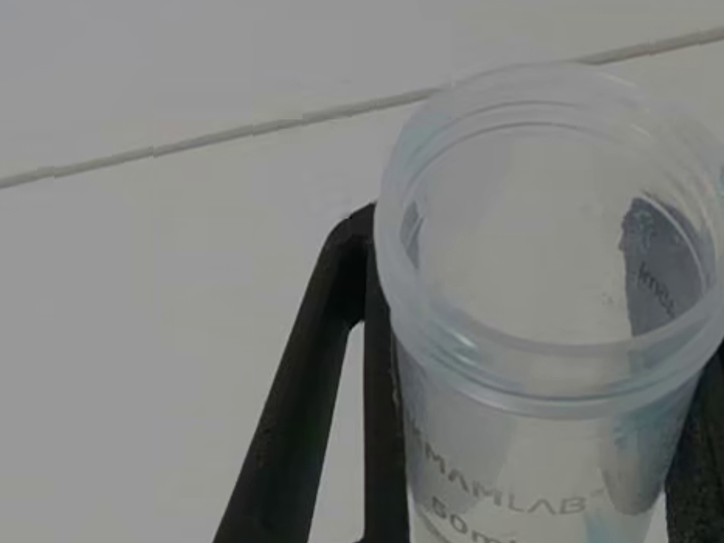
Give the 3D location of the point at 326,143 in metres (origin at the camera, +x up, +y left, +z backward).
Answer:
(0.051, 0.013, -0.405)

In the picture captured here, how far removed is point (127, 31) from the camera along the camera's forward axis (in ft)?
1.474

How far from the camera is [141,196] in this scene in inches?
16.21

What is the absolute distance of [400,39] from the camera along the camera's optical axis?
419mm

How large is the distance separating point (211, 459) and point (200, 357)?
0.130ft

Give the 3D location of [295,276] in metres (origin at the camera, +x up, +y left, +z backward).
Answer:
(-0.002, 0.024, -0.382)

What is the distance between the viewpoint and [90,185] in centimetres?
41.9

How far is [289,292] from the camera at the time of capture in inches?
14.93

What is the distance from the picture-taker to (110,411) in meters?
0.374

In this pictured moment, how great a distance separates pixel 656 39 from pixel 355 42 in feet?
0.406

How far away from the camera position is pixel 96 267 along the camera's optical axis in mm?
402

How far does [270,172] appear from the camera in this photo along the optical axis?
0.404 m

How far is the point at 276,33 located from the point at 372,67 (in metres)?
0.048

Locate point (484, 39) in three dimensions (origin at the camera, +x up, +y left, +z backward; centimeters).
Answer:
(9.6, -5.1, -41.0)

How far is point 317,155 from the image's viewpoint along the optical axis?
1.324 feet
